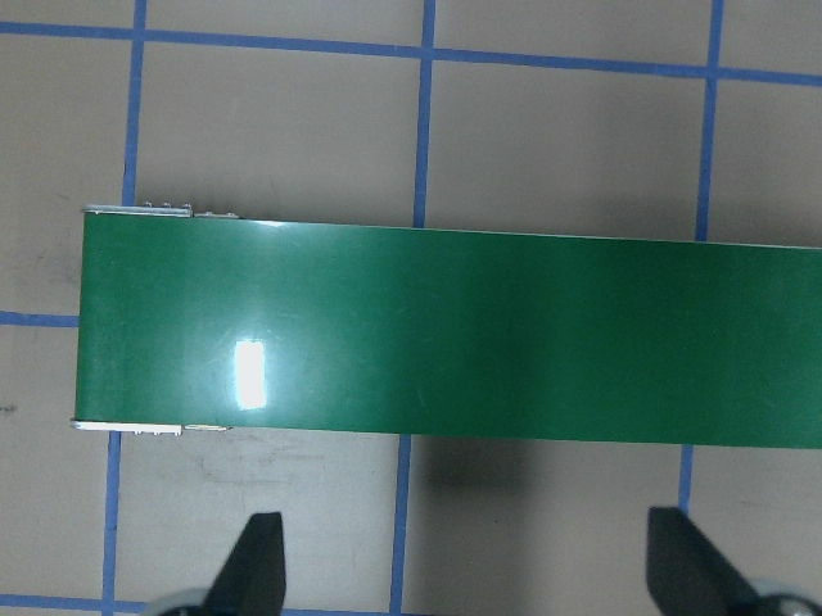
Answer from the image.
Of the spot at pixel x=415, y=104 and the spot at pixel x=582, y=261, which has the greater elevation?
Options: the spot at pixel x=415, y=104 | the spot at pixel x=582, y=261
the spot at pixel x=582, y=261
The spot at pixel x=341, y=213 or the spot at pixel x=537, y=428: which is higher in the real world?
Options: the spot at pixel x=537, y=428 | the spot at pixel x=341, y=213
the spot at pixel x=537, y=428
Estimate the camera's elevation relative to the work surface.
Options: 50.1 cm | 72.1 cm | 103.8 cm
50.1 cm
